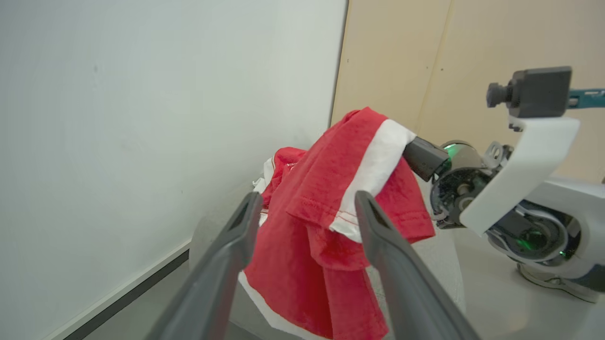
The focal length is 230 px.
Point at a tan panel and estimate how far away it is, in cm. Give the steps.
Position in the image: (425, 57)
Opposite edges: (342, 53), (432, 67)
Size in the image = sqrt((432 - 342)^2 + (67 - 53)^2) = 91 px
Physical size ≈ 50.6 cm
Depth = focal length * physical size / size in the image = 230 * 50.6 / 91 = 127.9 cm
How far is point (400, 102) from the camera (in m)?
1.34
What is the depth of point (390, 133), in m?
0.19
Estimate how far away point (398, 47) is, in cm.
123.7
